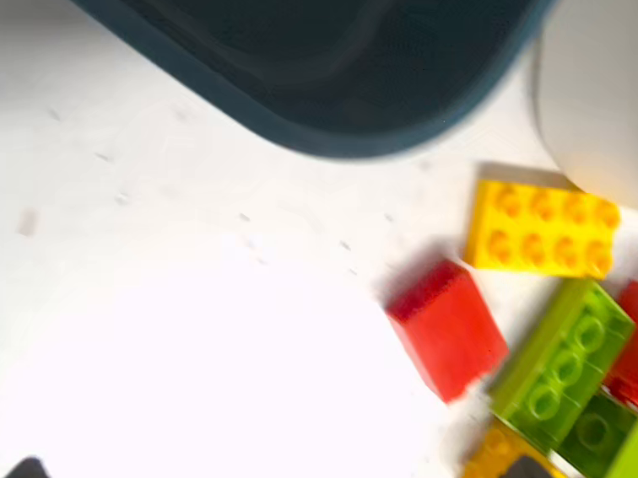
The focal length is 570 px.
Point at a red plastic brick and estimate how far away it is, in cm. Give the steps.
Pixel: (441, 318)
Opposite edges: (419, 282), (478, 378)
Span in pixels = √((478 - 419)² + (378 - 282)²) = 113 px
True span ≈ 4.1 cm
Depth = focal length · true span / span in pixels = 570 · 4.1 / 113 = 20.7 cm
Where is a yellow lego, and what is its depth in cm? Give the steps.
Pixel: (543, 230)
Opposite edges: (539, 272), (549, 188)
Span in pixels = √((549 - 539)² + (272 - 188)²) = 85 px
True span ≈ 3.1 cm
Depth = focal length · true span / span in pixels = 570 · 3.1 / 85 = 20.8 cm
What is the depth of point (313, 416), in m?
0.21
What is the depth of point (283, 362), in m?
0.21
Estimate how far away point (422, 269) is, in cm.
22.0
